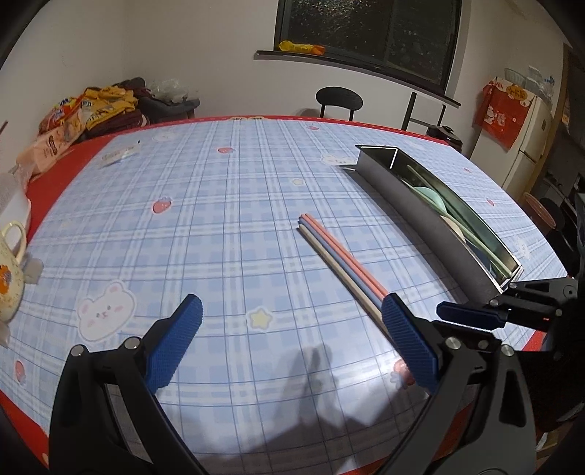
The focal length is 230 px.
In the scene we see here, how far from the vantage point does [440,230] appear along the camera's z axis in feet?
0.674

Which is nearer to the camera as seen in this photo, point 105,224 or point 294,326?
point 294,326

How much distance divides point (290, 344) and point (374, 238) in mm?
143

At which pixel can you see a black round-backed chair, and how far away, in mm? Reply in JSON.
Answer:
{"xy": [338, 100], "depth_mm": 1003}

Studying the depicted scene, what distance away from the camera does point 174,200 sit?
240mm

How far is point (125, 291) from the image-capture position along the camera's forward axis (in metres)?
0.149

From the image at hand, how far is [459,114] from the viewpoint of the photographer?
1297mm

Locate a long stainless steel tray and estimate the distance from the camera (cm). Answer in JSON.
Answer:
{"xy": [420, 216], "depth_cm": 23.2}

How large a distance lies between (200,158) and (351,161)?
249mm

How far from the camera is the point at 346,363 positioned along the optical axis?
0.443 feet

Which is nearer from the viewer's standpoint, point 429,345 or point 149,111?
point 429,345

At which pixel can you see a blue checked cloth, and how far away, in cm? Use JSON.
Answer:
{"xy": [219, 227], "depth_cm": 21.7}

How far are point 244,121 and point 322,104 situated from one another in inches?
29.74

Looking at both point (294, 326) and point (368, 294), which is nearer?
point (294, 326)

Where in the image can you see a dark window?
(365, 29)

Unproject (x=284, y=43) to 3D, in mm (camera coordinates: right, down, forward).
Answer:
(-42, -1013, 877)

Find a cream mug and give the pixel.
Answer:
(9, 270)

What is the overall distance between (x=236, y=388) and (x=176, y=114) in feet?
3.435

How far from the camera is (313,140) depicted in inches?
16.31

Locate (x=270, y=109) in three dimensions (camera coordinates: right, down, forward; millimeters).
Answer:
(-126, -709, 1142)

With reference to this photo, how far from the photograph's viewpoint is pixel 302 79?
104.6cm

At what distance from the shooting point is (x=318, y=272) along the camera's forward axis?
191 millimetres
